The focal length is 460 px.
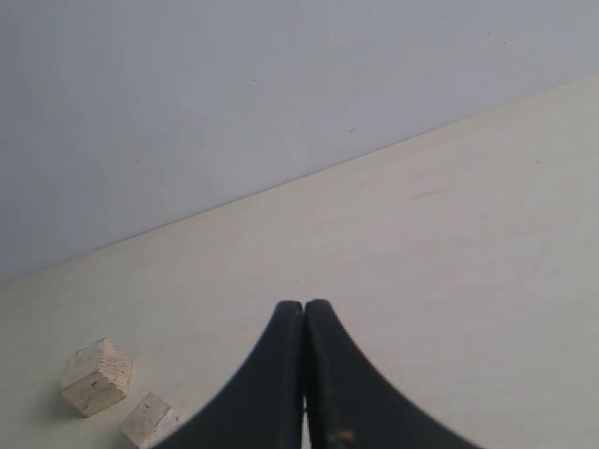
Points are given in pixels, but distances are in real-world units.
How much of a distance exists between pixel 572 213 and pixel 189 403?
392mm

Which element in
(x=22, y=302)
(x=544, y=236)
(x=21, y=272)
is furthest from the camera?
(x=21, y=272)

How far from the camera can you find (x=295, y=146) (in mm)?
667

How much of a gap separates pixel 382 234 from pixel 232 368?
0.210 metres

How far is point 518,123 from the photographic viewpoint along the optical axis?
1.825 feet

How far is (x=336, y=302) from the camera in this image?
459 millimetres

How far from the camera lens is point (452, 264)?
0.430 m

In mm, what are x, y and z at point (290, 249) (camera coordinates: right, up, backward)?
(-9, -52, -564)

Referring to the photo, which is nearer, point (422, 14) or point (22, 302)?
point (422, 14)

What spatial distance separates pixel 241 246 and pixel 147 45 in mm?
287

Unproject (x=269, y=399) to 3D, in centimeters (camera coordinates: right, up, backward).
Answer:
(-0.5, -3.1, -7.3)

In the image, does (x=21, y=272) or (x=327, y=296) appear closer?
(x=327, y=296)

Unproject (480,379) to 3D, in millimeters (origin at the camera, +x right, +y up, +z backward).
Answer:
(131, -124, -334)

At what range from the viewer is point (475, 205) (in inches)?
18.85

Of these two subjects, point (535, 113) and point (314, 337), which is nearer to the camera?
point (314, 337)

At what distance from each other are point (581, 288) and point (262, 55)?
43.5 cm

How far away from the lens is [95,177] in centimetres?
73.6

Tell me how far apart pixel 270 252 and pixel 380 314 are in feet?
0.644

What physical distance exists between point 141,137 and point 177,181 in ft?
0.282

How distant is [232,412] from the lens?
0.229ft

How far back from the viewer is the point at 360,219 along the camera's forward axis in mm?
547

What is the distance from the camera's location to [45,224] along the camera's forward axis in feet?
2.660

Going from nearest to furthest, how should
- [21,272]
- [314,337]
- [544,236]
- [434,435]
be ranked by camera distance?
[434,435]
[314,337]
[544,236]
[21,272]
